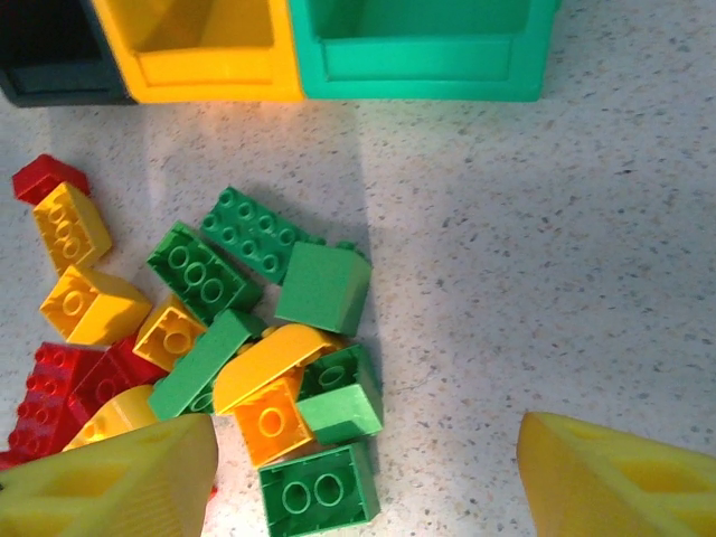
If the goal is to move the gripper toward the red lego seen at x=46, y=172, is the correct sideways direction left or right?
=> left
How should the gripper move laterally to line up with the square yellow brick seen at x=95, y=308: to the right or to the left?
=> left
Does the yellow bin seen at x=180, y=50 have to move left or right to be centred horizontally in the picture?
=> right
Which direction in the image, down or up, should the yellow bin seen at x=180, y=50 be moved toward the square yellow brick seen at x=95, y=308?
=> down
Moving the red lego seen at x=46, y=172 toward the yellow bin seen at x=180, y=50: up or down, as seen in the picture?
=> up
